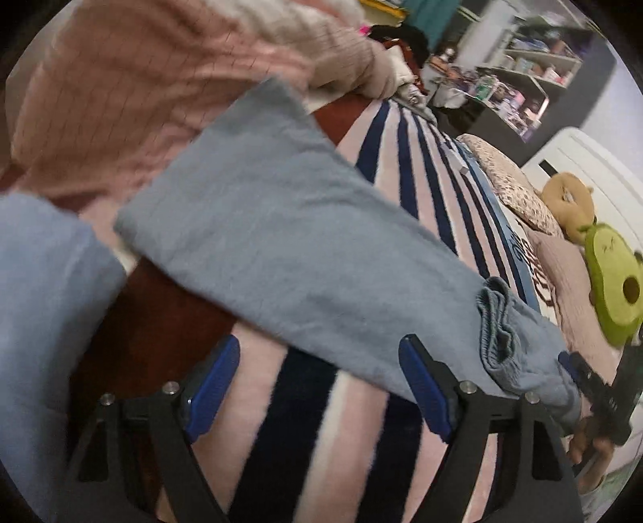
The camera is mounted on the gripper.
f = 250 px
If I'm looking through this camera, how far away is the striped pink-and-navy plush blanket seen at (406, 161)? No need to be exact.
Answer:
Roughly 42 cm.
Work out how far point (359, 460) is from the camera's viewpoint. No need to be exact.
Answer:
Roughly 11 cm.
Estimate how far from the lens point (168, 423) is. No need to be exact.
Answer:
Roughly 5 cm.
Report the depth value at point (268, 64). No need to be exact.
Answer:
Roughly 17 cm.
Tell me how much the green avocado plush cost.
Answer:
Can't tell from the photo
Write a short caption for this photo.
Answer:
Robot grippers handling grey-blue fabric on a bed
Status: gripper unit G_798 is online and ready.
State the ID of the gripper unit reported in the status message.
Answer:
The gripper unit's ID is G_798.
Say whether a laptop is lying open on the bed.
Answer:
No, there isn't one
